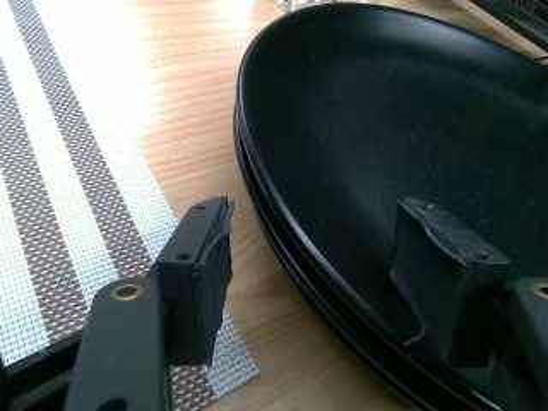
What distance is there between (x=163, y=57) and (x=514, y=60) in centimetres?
19.6

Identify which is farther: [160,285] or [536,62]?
[536,62]

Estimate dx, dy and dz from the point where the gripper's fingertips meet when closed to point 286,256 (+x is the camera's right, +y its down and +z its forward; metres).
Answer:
(-0.008, 0.004, -0.028)

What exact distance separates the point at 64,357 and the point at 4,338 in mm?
58

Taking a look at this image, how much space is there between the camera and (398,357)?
0.235ft

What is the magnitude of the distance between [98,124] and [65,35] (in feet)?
0.24

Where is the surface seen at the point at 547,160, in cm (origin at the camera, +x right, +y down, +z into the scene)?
(14.1, -2.3, 18.8)

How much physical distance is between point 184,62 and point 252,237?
0.12 meters

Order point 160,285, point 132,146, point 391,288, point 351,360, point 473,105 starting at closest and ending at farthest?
1. point 160,285
2. point 391,288
3. point 351,360
4. point 132,146
5. point 473,105

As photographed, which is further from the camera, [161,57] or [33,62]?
[161,57]

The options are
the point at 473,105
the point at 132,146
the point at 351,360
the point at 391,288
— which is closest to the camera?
the point at 391,288

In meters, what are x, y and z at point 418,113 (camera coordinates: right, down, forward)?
(0.074, -0.047, 0.187)

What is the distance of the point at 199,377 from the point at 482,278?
8.1 cm

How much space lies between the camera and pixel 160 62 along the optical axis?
0.20m

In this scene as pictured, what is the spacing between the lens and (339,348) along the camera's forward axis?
0.12m

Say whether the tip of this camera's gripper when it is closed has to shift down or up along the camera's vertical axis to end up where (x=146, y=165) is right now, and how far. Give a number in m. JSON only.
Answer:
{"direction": "up", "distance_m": 0.024}

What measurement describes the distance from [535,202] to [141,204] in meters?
0.17

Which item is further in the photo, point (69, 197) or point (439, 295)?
point (69, 197)

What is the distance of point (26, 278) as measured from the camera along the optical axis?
114mm

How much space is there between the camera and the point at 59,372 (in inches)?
2.42

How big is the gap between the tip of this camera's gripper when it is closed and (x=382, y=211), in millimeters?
38

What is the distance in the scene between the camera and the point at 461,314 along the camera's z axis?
6.8 centimetres

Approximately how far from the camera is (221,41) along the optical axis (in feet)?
0.76

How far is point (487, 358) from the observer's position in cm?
6.8

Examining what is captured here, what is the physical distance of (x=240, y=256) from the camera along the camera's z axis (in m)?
0.14

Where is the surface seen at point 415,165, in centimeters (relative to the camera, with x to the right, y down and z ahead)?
(6.4, -1.8, 16.7)

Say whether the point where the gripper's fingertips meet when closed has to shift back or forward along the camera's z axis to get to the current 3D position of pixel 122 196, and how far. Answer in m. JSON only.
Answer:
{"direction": "forward", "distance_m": 0.028}
